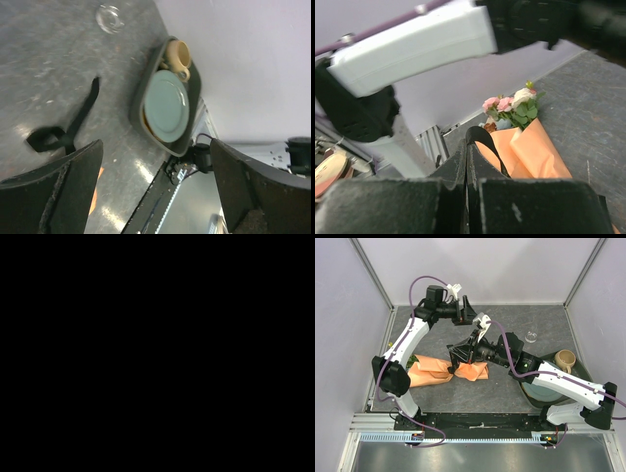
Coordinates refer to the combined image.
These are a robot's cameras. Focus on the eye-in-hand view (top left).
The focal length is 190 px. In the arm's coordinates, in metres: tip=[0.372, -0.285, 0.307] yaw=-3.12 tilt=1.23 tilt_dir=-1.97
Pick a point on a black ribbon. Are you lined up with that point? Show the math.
Black ribbon: pixel (83, 108)
Where the gripper would land if lowered vertically: (34, 145)
Offset right in the image ≈ 0.089 m
Offset up in the image ≈ 0.082 m
Image right, in the arm's axes = (cos(yaw), sin(yaw)) = (cos(-3.12), sin(-3.12)) = (-1.000, -0.022)
Image up, in the arm's axes = (-sin(yaw), cos(yaw)) = (0.022, -1.000)
Move = offset right * image right + offset up * image up = 0.089 * (-1.000, -0.022) + 0.082 * (0.022, -1.000) = (-0.087, -0.084) m
Target = tip + move = (0.372, -0.285) + (-0.087, -0.084) = (0.285, -0.369) m
Distance to move = sqrt((-0.087)^2 + (-0.084)^2) = 0.121 m
Lined up (within 0.02 m)? 0.121 >= 0.02, so no
